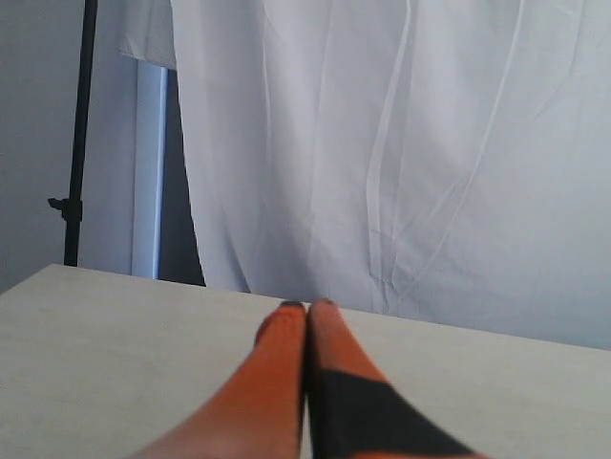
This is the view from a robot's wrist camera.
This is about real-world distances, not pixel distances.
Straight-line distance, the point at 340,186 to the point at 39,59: 59.8 cm.
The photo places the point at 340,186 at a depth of 81.4 cm.
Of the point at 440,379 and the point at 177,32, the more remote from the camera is the point at 177,32.
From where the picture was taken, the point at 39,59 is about 86.9 cm away.
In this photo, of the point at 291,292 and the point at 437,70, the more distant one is the point at 291,292.
